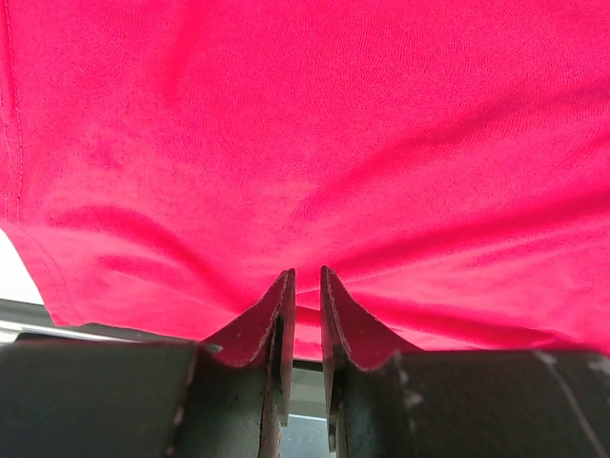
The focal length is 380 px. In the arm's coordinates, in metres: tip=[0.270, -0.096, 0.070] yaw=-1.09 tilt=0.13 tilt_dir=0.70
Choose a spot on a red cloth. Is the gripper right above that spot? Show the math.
Red cloth: at (315, 143)
Spot straight below the gripper: (310, 186)
Error right in the picture ≈ 0.002 m
Error up in the picture ≈ 0.026 m
Picture right, in the arm's axes = (cos(yaw), sin(yaw)) = (cos(-1.09), sin(-1.09)) = (0.462, -0.887)
Picture up, in the arm's axes = (-sin(yaw), cos(yaw)) = (0.887, 0.462)
Move = error right · picture right + error up · picture up = 0.002 · (0.462, -0.887) + 0.026 · (0.887, 0.462) = (0.024, 0.010) m
New position = tip + move = (0.270, -0.096) + (0.024, 0.010) = (0.294, -0.086) m
Distance to move = √(0.024² + 0.010²) = 0.026 m
Lined up (within 0.02 m)? 0.026 ≥ 0.02, so no
